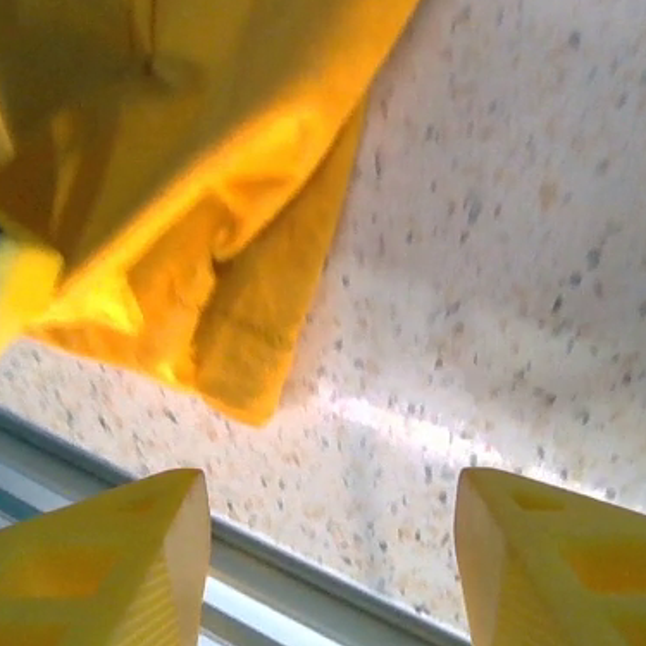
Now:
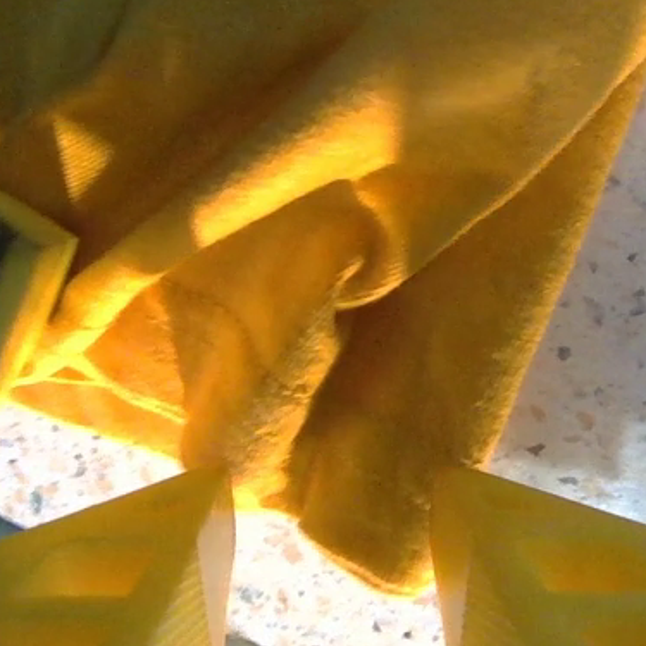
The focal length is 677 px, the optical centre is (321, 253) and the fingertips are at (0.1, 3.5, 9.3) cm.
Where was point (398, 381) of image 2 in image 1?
[244, 297]
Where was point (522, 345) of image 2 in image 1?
[307, 270]
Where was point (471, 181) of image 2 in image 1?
[276, 183]
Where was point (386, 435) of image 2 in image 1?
[237, 328]
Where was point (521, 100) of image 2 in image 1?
[296, 137]
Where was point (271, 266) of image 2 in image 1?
[179, 240]
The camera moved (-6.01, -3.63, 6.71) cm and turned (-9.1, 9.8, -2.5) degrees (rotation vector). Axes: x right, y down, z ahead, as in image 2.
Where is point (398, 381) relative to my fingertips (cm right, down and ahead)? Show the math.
Match in image 1: (244, 297)
Lens distortion: small
With the camera's turn undone = (244, 297) rotated by (9.1, -9.8, 2.5) degrees = (123, 182)
Shift in x = 123 - 398 = -275 px
Pixels from centre = 123 - 321 = -198 px
Depth = (focal length * move right - pixels from centre * move ahead) / shift = (677 * (-6.01) - (-198) * 6.71) / (-275) = (-4068.77 - (-1328.58)) / (-275) = -2740.19 / (-275) = 10.0 cm
Right of the camera = (x - centre x) * depth / focal length = (398 - 321) * 10.0 / 677 = 1.1 cm
Down from the camera = (y - centre y) * depth / focal length = (381 - 253) * 10.0 / 677 = 1.9 cm
From the fingertips = (right, down, depth) - fingertips = (1.1, 1.9, 10.0) - (0.1, 3.5, 9.3) = (1.0, -1.6, 0.7) cm
Between the fingers? maybe
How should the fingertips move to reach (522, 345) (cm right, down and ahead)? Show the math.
Match in image 1: (307, 270)
Lens distortion: small
With the camera's turn undone = (307, 270) rotated by (9.1, -9.8, 2.5) degrees = (190, 158)
Shift in x = 190 - 522 = -332 px
Pixels from centre = 190 - 321 = -131 px
Depth = (focal length * move right - pixels from centre * move ahead) / shift = (677 * (-6.01) - (-131) * 6.71) / (-332) = (-4068.77 - (-879.01)) / (-332) = -3189.76 / (-332) = 9.6 cm
Right of the camera = (x - centre x) * depth / focal length = (522 - 321) * 9.6 / 677 = 2.9 cm
Down from the camera = (y - centre y) * depth / focal length = (345 - 253) * 9.6 / 677 = 1.3 cm
From the fingertips = (right, down, depth) - fingertips = (2.9, 1.3, 9.6) - (0.1, 3.5, 9.3) = (2.8, -2.2, 0.3) cm
Between the fingers? maybe
